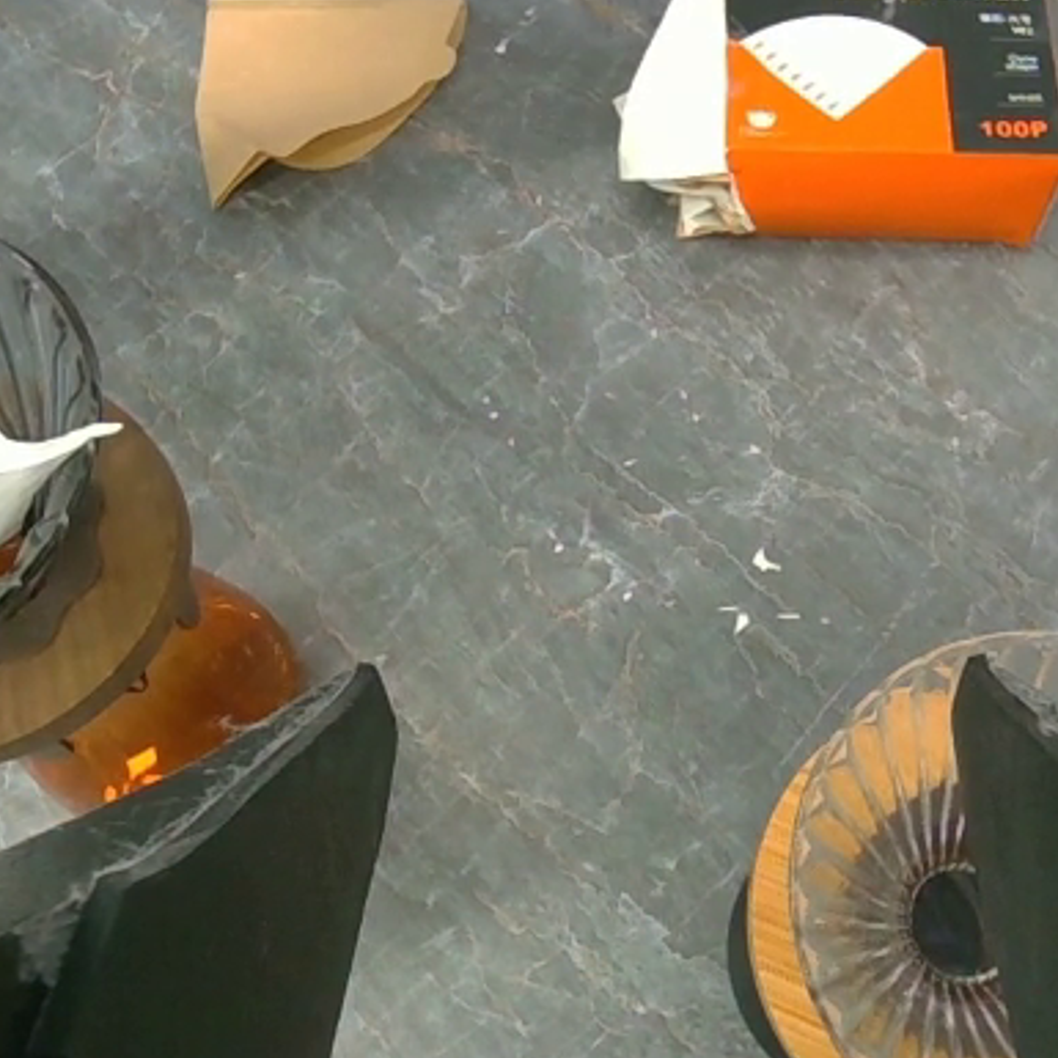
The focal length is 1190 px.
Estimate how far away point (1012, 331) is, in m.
0.483
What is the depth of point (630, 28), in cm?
53.3
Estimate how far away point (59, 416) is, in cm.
24.0
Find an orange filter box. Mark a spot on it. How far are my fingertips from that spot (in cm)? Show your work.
Where the fingertips would meet: at (671, 693), depth ≈ 15.0 cm
Orange filter box: at (897, 141), depth ≈ 44.7 cm
Ahead = object depth - fingertip depth = 44.7 - 15.0 = 29.7 cm
Right of the fingertips ≈ 8.2 cm
Down from the fingertips ≈ -17.4 cm
Total distance = √(ahead² + right² + down²) = √(29.7² + 8.2² + (-17.4)²) = 35.4 cm
